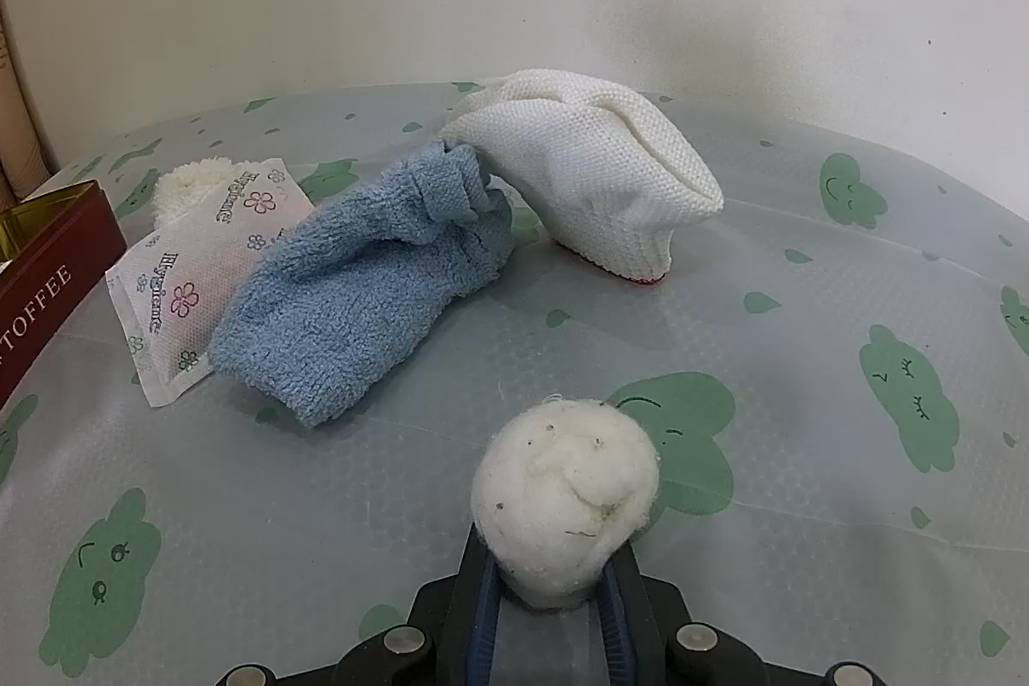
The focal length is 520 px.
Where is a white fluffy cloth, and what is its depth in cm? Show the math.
Position in the image: (568, 479)
Edges: (501, 567), (621, 413)
Size in pixels = sqrt((621 - 501)**2 + (567 - 413)**2) = 195 px
True size ~ 3.9 cm
Depth = focal length * true size / size in pixels = 520 * 3.9 / 195 = 10.4 cm
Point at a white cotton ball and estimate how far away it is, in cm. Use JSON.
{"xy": [185, 183], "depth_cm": 18.1}
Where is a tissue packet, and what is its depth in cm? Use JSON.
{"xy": [171, 287], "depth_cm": 16.3}
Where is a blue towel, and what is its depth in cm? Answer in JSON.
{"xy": [351, 290], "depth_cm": 14.6}
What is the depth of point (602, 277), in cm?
19.0
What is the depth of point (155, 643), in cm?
10.3
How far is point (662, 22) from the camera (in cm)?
26.3
